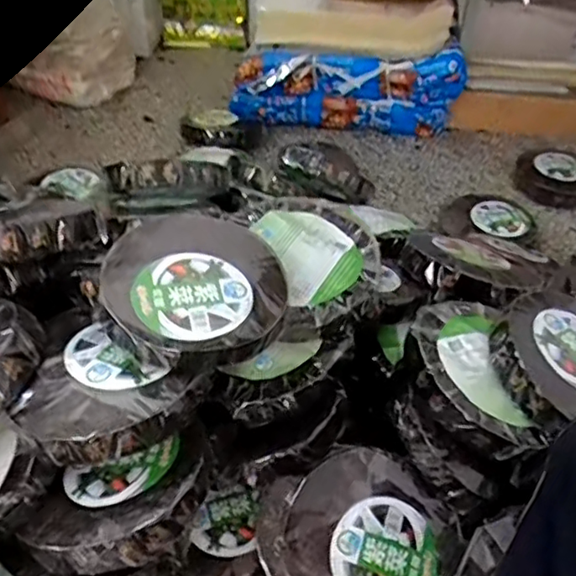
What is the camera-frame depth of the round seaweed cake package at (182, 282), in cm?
64.8
